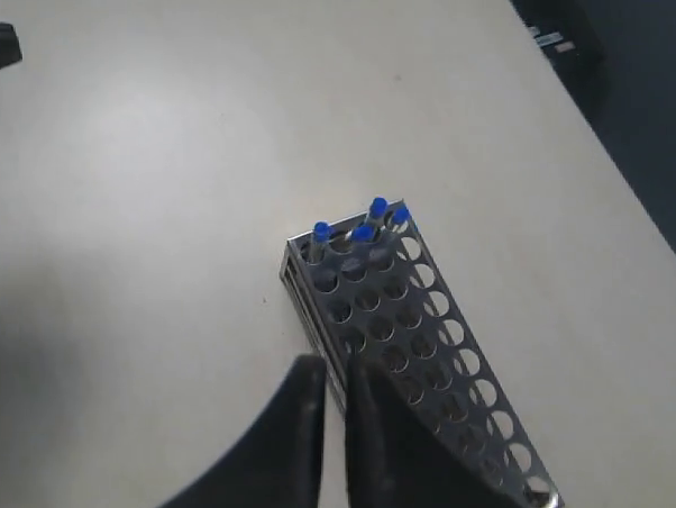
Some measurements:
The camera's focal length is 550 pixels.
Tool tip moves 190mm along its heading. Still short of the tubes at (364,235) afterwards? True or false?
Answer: true
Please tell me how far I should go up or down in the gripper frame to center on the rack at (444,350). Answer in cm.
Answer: down: 15.8
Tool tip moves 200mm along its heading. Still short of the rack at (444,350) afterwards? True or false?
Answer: true
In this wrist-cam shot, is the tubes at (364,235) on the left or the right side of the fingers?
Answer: right
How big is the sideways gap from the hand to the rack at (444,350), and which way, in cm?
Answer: right: 8.5
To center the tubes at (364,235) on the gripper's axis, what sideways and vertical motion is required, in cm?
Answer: right: 2.3; down: 7.7
